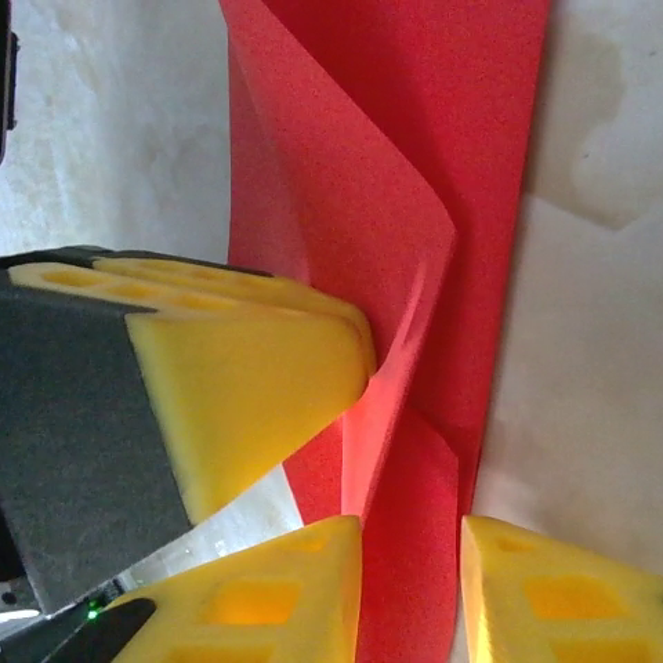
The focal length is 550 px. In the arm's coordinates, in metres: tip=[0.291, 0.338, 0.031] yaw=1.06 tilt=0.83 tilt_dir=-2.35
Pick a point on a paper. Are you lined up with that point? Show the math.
Paper: pixel (381, 180)
Going straight down, the gripper lands at: (481, 502)
Gap right in the picture ≈ -0.022 m
Gap up in the picture ≈ 0.061 m
Picture right, in the arm's axes = (cos(yaw), sin(yaw)) = (cos(1.06), sin(1.06)) = (0.489, 0.872)
Picture up, in the arm's axes = (-sin(yaw), cos(yaw)) = (-0.872, 0.489)
Move = gap right × picture right + gap up × picture up = -0.022 × (0.489, 0.872) + 0.061 × (-0.872, 0.489) = (-0.064, 0.011) m
New position = tip + move = (0.291, 0.338) + (-0.064, 0.011) = (0.227, 0.349) m
Distance to move = √((-0.064)² + 0.011²) = 0.065 m
Lined up (within 0.02 m)? 0.065 ≥ 0.02, so no
